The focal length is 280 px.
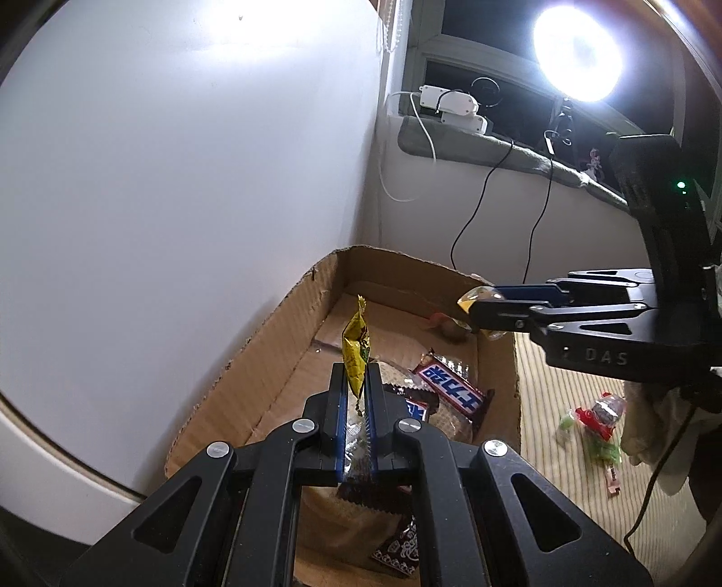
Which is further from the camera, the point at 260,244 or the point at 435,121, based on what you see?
the point at 435,121

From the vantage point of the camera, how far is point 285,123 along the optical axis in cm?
18.3

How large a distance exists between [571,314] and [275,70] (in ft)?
0.763

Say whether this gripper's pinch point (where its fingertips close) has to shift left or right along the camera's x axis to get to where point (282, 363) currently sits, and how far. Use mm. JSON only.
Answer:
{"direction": "left", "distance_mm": 55}

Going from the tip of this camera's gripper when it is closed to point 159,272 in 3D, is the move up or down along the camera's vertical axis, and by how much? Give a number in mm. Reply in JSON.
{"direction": "up", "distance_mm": 48}

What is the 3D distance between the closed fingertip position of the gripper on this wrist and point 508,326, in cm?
9.1

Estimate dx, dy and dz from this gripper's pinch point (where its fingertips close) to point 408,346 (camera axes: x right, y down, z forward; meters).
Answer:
(0.049, 0.008, 0.120)

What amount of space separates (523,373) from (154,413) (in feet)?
1.012

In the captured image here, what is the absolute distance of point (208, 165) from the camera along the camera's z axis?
0.400 feet

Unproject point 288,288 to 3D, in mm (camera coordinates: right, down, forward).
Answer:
(-71, -13, 288)

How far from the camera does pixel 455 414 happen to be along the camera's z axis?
6.71 inches

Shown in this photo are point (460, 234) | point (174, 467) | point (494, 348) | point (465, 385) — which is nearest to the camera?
point (174, 467)

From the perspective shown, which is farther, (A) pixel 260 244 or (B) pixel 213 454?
(A) pixel 260 244

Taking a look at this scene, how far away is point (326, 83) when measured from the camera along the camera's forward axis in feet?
0.734

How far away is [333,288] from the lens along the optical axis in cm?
27.4

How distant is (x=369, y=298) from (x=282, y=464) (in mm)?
240

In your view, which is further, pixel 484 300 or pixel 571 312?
pixel 484 300

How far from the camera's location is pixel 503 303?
14.7 cm

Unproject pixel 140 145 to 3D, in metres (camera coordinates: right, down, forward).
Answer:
(-0.087, -0.063, 0.074)

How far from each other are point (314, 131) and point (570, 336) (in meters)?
0.272

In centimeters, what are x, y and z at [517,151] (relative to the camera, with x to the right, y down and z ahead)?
(32.7, -29.9, 43.1)

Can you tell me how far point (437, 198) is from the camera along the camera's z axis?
52.5 centimetres

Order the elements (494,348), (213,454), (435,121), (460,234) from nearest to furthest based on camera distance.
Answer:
(213,454) < (494,348) < (435,121) < (460,234)

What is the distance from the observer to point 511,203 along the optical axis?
0.488 meters

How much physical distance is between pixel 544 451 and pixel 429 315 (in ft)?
0.592

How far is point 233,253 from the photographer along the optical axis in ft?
0.575
